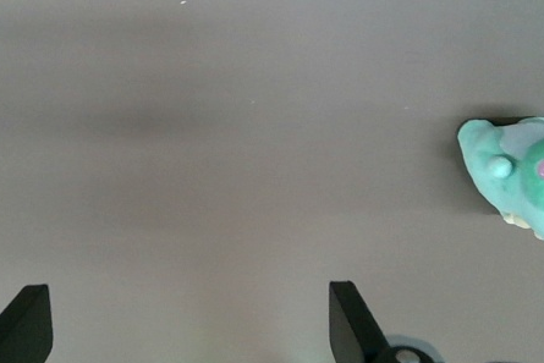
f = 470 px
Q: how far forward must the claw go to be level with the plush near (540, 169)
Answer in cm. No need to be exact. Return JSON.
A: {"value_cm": 25}
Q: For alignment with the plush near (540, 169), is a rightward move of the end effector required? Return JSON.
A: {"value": true}
